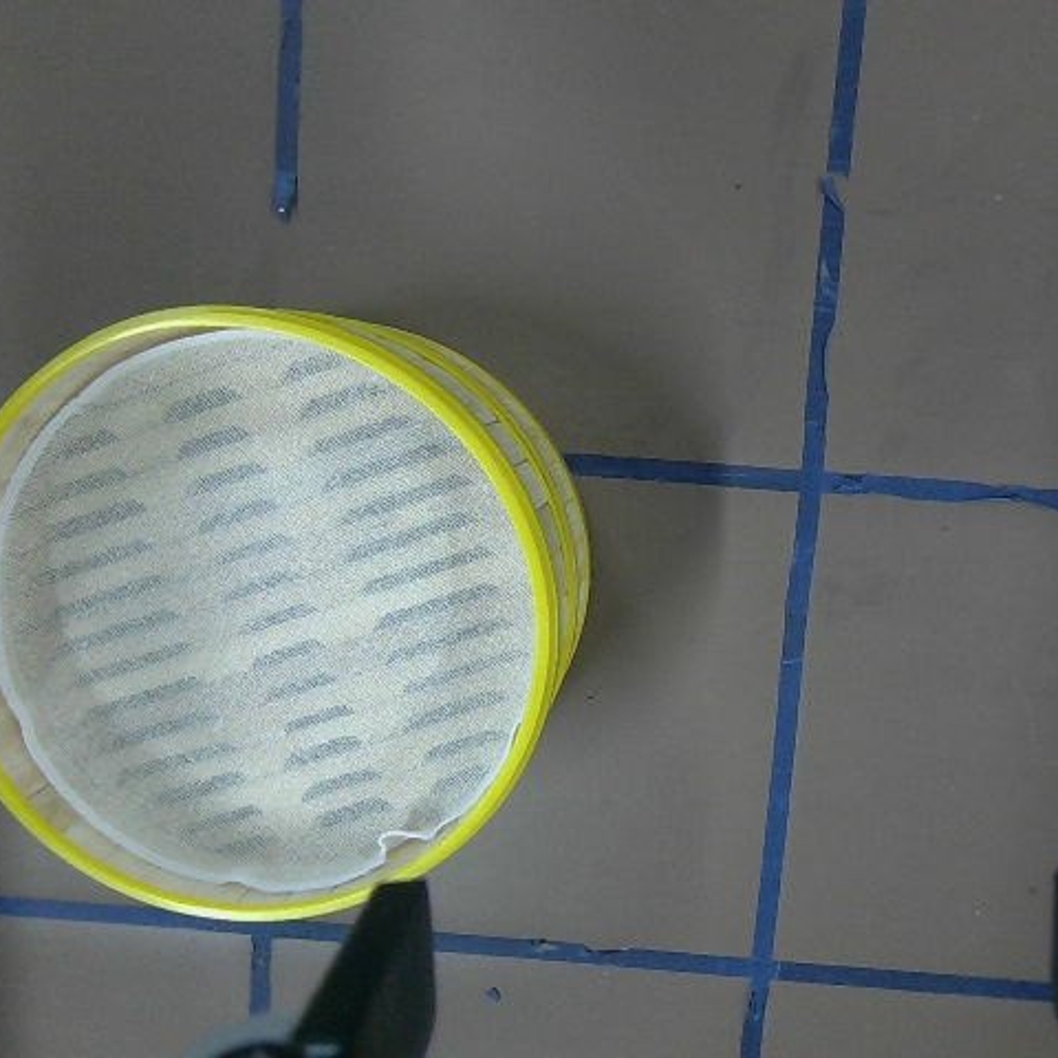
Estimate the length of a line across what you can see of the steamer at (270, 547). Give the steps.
Actual size ≈ 21.8 cm
Endpoints: (270, 309), (270, 922)
Apparent size = 922 - 309 = 613 px
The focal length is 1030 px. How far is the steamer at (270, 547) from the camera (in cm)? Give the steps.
Depth = focal length × actual size / apparent size = 1030 × 21.8 / 613 = 36.6 cm
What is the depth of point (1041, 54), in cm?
43.8
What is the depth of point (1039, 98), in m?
0.44
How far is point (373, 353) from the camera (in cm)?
33.7
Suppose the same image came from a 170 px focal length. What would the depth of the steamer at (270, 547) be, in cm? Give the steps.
Depth = focal length × actual size / apparent size = 170 × 21.8 / 613 = 6.0 cm
